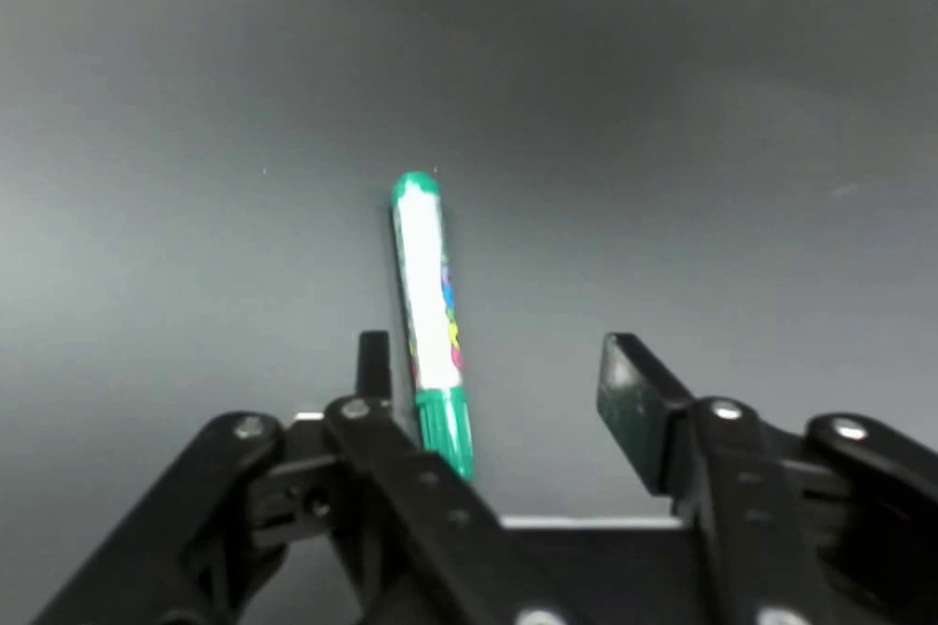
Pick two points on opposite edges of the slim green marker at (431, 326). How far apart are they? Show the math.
Physical size ≈ 1.8 cm
Endpoints: (408, 329), (456, 323)
Size in pixels = √((456 - 408)² + (329 - 323)²) = 48 px
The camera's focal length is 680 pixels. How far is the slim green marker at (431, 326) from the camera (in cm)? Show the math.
Depth = focal length · physical size / size in pixels = 680 · 1.8 / 48 = 25.5 cm
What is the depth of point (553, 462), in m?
0.244
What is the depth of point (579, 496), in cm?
24.1
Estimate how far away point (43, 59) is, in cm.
28.9
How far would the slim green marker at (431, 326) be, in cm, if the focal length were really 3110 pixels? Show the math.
Depth = focal length · physical size / size in pixels = 3110 · 1.8 / 48 = 116.6 cm
